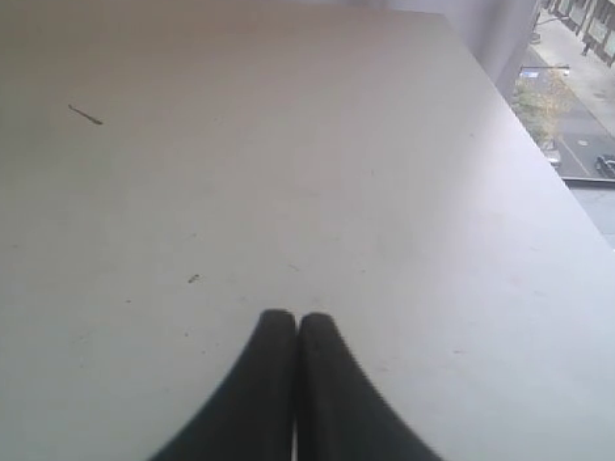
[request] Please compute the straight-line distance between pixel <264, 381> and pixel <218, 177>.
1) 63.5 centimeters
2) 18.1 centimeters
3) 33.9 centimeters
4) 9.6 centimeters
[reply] 3) 33.9 centimeters
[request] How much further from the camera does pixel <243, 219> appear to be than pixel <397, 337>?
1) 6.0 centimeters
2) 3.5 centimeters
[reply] 1) 6.0 centimeters
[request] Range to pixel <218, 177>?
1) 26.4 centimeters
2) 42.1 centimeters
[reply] 2) 42.1 centimeters
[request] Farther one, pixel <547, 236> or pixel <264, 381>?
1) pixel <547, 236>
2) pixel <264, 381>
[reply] 1) pixel <547, 236>
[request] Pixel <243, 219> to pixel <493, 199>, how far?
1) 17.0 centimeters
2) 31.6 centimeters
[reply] 1) 17.0 centimeters
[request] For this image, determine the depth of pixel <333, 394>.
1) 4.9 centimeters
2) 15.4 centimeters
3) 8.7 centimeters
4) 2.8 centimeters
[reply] 3) 8.7 centimeters
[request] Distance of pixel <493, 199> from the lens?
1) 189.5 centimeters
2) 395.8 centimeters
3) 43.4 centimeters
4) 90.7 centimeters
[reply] 3) 43.4 centimeters
